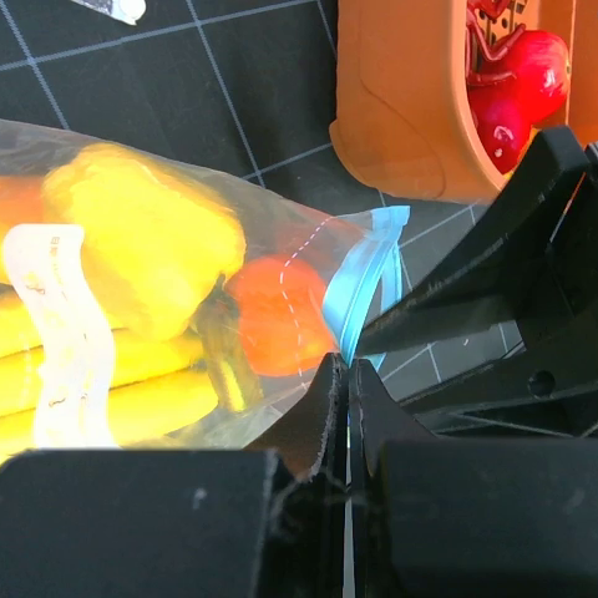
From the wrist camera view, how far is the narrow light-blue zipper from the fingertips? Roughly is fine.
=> 25 mm
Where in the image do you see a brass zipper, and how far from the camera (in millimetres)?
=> This photo doesn't show any brass zipper.
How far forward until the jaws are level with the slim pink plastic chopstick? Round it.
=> I can't spot any slim pink plastic chopstick.
